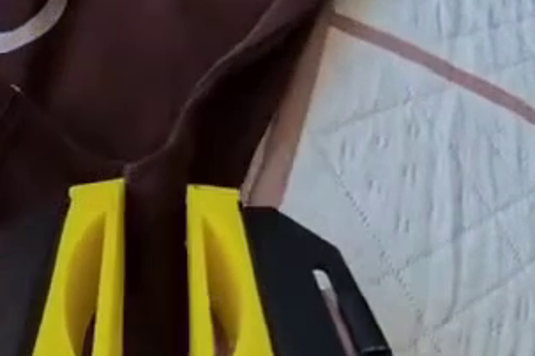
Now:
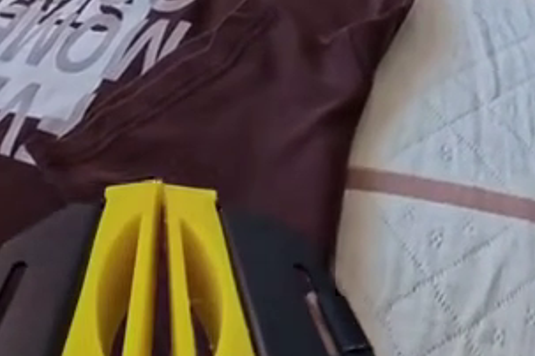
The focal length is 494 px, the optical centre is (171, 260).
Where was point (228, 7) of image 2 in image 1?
[88, 59]
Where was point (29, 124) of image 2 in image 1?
out of view
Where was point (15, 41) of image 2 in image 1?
out of view
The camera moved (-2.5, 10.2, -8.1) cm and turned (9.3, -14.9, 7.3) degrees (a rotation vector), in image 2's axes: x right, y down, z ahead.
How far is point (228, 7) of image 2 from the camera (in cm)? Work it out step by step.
Match in image 1: (88, 59)
Lens distortion: too large to triangulate
Estimated depth ≈ 25.6 cm
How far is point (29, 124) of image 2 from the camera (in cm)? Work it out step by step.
Match in image 1: out of view, so can't triangulate
Estimated depth ≈ 24.3 cm
